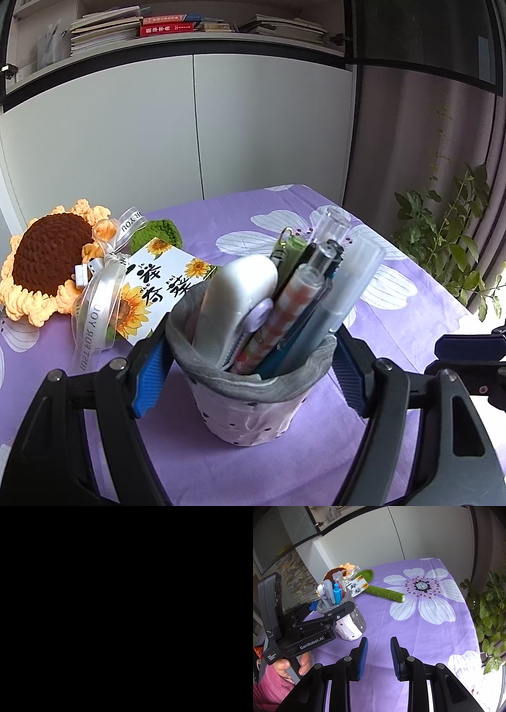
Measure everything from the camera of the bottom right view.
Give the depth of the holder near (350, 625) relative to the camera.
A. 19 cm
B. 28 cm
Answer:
A. 19 cm
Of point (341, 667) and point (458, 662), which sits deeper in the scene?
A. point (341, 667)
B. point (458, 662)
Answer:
B. point (458, 662)
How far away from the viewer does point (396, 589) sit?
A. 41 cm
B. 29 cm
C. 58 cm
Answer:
B. 29 cm
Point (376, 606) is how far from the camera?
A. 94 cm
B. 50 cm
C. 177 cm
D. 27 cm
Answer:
D. 27 cm
